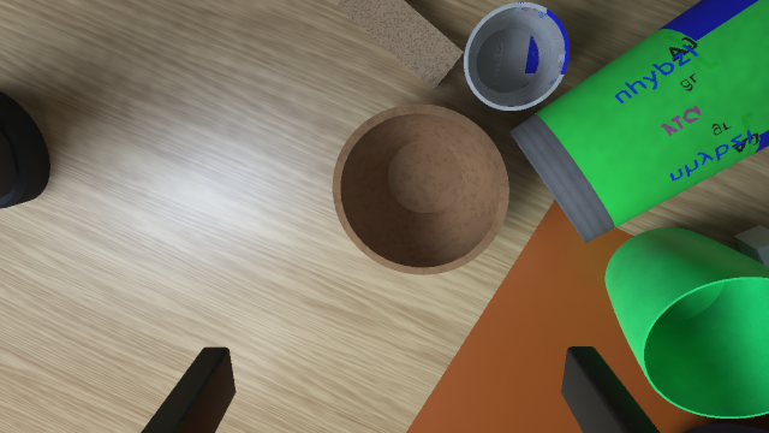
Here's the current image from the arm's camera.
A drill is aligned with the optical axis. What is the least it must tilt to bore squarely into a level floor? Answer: approx. 22 degrees
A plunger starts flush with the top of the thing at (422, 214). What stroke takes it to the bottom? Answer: approx. 4.0 cm
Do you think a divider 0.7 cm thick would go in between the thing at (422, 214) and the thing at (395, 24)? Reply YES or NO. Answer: YES
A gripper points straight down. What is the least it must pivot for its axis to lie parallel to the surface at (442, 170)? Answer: approx. 90 degrees
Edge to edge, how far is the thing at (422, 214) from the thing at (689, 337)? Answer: approx. 7.4 cm
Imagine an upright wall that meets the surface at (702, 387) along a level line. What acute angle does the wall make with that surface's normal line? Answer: approx. 88 degrees
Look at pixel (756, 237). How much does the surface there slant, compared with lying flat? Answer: approx. 90 degrees
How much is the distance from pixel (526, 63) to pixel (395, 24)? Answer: approx. 7.5 cm
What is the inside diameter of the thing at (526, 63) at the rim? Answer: approx. 4.3 cm
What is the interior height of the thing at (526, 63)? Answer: approx. 4.0 cm
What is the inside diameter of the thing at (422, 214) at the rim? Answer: approx. 8.5 cm
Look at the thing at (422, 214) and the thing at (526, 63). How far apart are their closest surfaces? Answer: approx. 1.0 cm
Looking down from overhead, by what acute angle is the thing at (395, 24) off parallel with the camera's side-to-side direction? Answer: approx. 38 degrees
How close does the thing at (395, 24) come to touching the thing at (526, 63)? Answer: approx. 0.4 cm
